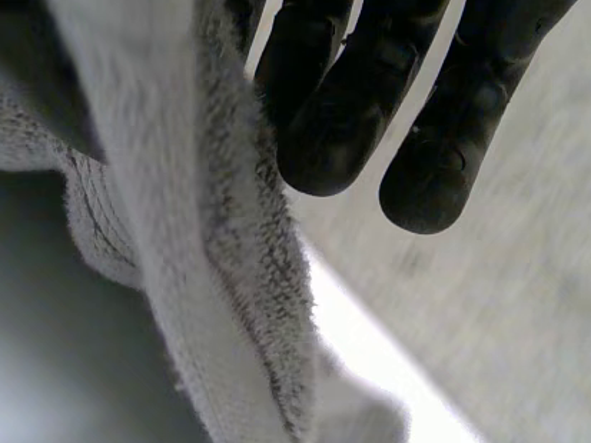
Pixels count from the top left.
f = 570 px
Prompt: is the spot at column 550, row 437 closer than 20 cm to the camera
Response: No

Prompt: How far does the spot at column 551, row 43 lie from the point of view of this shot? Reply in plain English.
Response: Roughly 54.0 cm from the viewpoint.

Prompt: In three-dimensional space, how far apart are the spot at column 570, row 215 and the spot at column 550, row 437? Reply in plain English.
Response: It comes to 20.3 cm.

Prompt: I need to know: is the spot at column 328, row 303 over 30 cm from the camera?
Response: Yes

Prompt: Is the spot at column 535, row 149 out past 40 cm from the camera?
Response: Yes

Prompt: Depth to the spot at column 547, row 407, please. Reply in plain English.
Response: About 52.4 cm from the camera.

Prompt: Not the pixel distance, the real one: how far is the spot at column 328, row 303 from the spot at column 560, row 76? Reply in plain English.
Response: approx 29.9 cm

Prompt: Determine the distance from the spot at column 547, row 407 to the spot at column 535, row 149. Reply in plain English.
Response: Looks like 23.7 cm.

